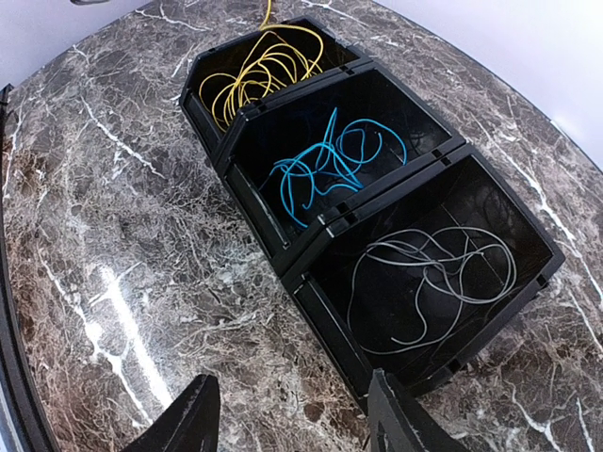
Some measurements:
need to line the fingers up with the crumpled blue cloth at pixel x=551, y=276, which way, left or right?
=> no crumpled blue cloth visible
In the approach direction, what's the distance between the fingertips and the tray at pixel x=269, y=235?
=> 15.8 centimeters
